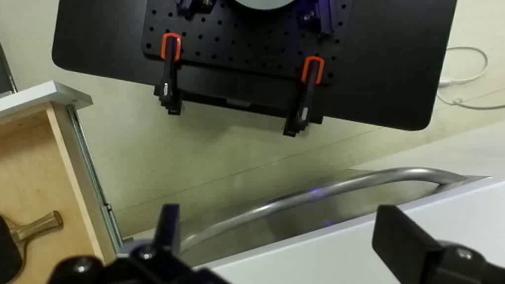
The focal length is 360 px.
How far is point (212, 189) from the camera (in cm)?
139.0
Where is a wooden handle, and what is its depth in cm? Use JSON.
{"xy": [49, 222], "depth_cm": 69.6}
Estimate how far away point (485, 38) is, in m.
1.251
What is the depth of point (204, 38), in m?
0.548
